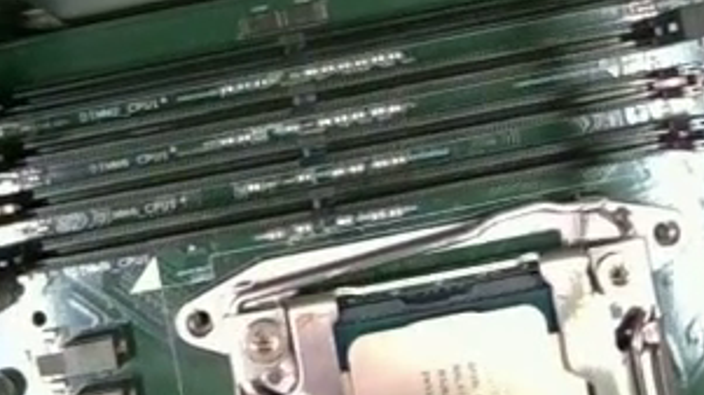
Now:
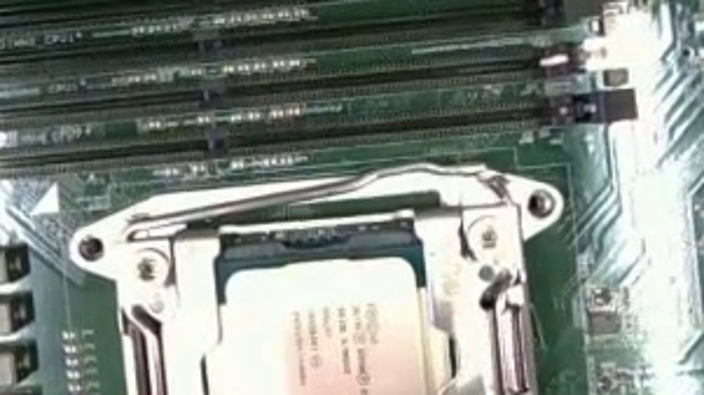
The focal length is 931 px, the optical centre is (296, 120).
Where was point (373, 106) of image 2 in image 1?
[481, 146]
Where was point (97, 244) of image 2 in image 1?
[204, 317]
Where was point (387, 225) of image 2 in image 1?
[510, 271]
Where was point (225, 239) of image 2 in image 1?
[341, 302]
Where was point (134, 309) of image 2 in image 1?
[252, 383]
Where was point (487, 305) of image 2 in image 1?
[623, 345]
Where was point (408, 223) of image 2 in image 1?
[532, 266]
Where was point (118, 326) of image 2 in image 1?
out of view
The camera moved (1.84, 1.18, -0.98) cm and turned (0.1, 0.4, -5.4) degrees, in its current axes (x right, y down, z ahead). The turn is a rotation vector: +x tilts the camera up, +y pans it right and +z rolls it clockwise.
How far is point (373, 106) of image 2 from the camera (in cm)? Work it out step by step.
In image 1: (481, 146)
Lens distortion: small
With the camera's turn undone = (481, 146) rotated by (-0.1, -0.4, 5.4) degrees = (471, 165)
Disparity in x = 471 - 373 = 98 px
Pixels from centre = 471 - 296 = 175 px
Depth = (focal length × move right - pixels from centre × move ahead) / disparity = (931 × 1.84 - 175 × (-0.98)) / 98 = (1713.04 - (-171.5)) / 98 = 1884.54 / 98 = 19.2 cm
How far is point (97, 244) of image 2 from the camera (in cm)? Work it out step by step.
In image 1: (204, 317)
Lens distortion: small
With the camera's turn undone = (204, 317) rotated by (-0.1, -0.4, 5.4) degrees = (179, 309)
Disparity in x = 179 - 97 = 82 px
Pixels from centre = 179 - 296 = -117 px
Depth = (focal length × move right - pixels from centre × move ahead) / disparity = (931 × 1.84 - (-117) × (-0.98)) / 82 = (1713.04 - 114.66) / 82 = 1598.38 / 82 = 19.5 cm
